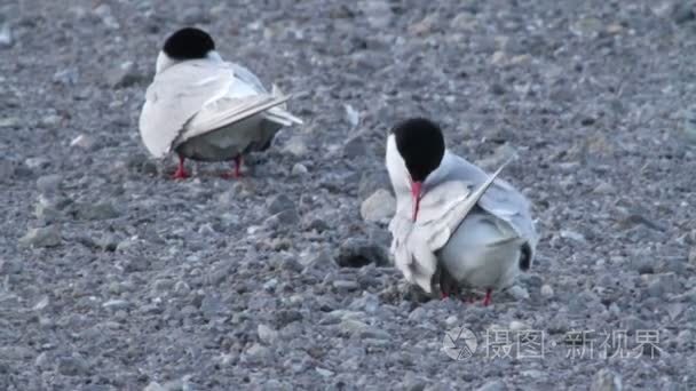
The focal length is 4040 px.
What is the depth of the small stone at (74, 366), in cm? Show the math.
Endpoints: (58, 367), (86, 367)
Actual span: about 8.6 cm
Apparent span = 86 - 58 = 28 px
Distance = focal length * actual span / apparent span = 4040 * 8.6 / 28 = 1240.9 cm
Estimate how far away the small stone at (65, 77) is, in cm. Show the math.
Endpoints: (53, 76), (78, 76)
Actual span: about 13.9 cm
Apparent span = 78 - 53 = 25 px
Distance = focal length * actual span / apparent span = 4040 * 13.9 / 25 = 2246.2 cm
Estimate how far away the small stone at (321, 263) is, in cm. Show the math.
Endpoints: (303, 267), (336, 266)
Actual span: about 11.8 cm
Apparent span = sqrt((336 - 303)^2 + (267 - 266)^2) = 33 px
Distance = focal length * actual span / apparent span = 4040 * 11.8 / 33 = 1444.6 cm
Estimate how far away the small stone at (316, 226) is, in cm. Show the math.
Endpoints: (308, 223), (328, 228)
Actual span: about 8.2 cm
Apparent span = sqrt((328 - 308)^2 + (228 - 223)^2) = 21 px
Distance = focal length * actual span / apparent span = 4040 * 8.2 / 21 = 1577.5 cm
